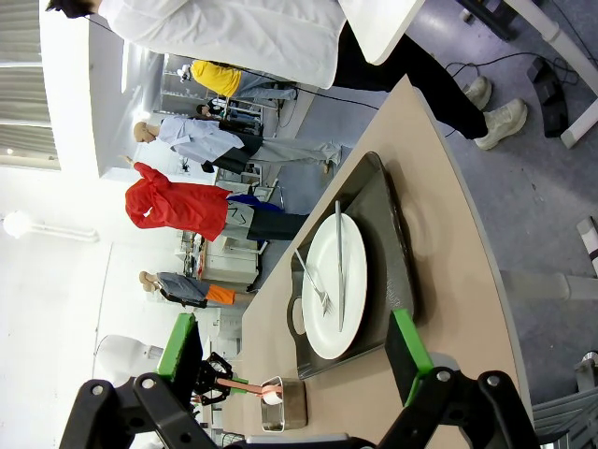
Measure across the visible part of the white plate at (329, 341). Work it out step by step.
Actual span ≈ 25.0 cm
Edges: (334, 216), (334, 357)
Span in the image = 357 − 216 = 141 px
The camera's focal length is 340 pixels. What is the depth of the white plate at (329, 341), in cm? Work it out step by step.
Depth = focal length × actual span / span in the image = 340 × 25.0 / 141 = 60.3 cm
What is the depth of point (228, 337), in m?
5.169
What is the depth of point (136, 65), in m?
3.622
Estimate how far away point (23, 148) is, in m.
3.839
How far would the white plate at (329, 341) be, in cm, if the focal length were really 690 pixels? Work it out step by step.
Depth = focal length × actual span / span in the image = 690 × 25.0 / 141 = 122.3 cm
